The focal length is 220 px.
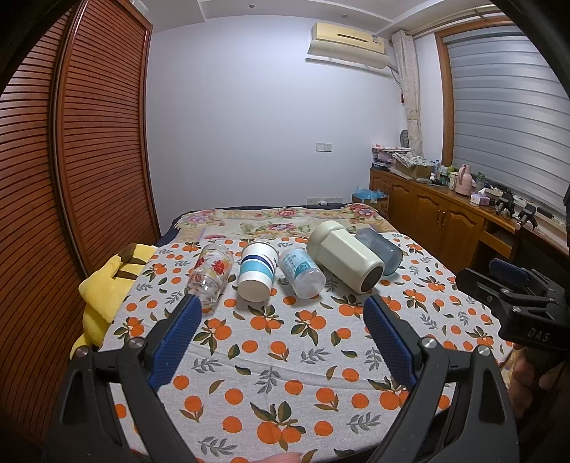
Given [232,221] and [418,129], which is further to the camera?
[418,129]

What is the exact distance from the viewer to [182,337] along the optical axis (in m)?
0.09

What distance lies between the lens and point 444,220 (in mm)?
1312

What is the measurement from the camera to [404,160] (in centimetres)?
166.9

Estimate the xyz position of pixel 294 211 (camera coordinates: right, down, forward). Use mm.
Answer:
(74, -173, 1520)

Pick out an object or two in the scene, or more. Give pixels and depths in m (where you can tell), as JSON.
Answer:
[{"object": "slatted wooden wardrobe", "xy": [78, 178]}, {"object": "flowered bedspread", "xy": [278, 217], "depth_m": 1.430}, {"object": "big cream cup", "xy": [344, 262], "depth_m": 0.347}, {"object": "wooden cabinet", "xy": [445, 221], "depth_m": 1.292}, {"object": "yellow plush toy", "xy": [107, 285], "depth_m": 0.425}, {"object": "flowered glass", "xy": [210, 274]}]

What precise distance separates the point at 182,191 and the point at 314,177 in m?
1.43

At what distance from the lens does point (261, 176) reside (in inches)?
86.51

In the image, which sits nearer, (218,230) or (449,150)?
(218,230)

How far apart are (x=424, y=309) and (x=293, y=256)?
0.831 feet

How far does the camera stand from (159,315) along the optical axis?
29.0 cm

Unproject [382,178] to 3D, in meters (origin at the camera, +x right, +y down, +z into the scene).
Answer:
(1.053, -0.619, 2.096)

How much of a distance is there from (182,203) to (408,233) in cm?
227.7

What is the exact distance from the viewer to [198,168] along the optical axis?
2.05 metres

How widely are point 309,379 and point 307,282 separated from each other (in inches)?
6.03

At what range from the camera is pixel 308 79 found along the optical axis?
1816 millimetres

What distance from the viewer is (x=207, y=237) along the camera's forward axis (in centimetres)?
109.1

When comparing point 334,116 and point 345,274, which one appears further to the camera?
point 334,116
